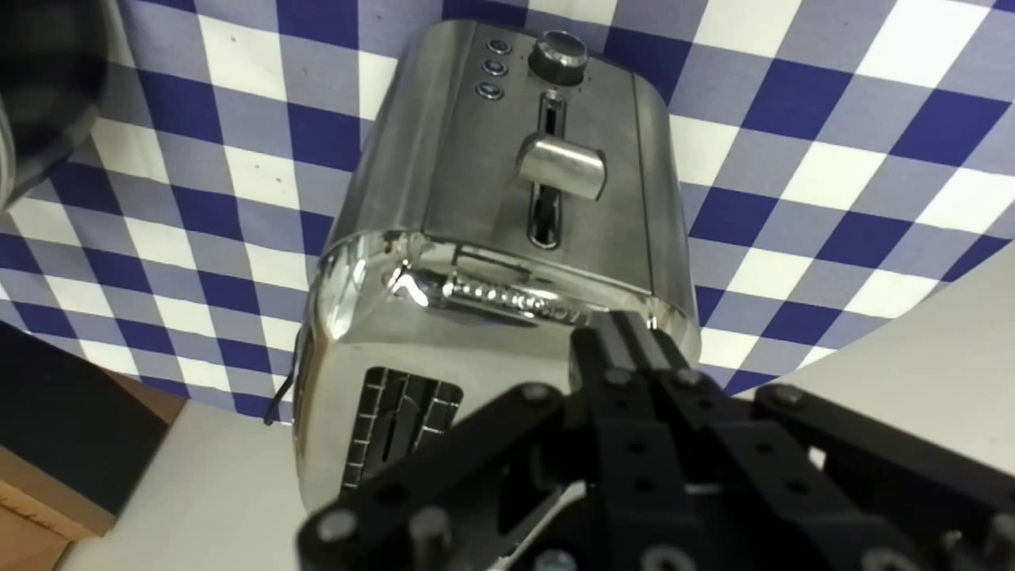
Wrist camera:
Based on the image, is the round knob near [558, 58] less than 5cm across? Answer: yes
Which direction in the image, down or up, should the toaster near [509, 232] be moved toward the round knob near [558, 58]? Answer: up
